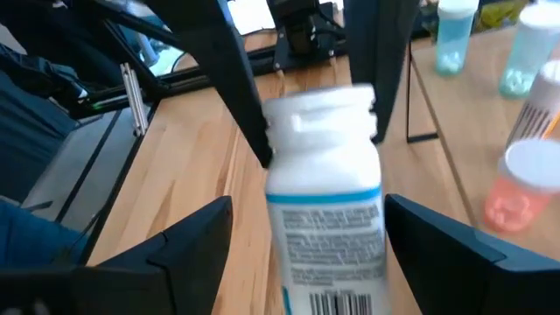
If the white bottle at (324, 182) tows the cap at (531, 157) behind it, which way is the pair heading in the image, left or right?

left

Knock the white bottle at (324, 182) into the cap at (531, 157): which way does the cap at (531, 157) go on camera, right or left?

right

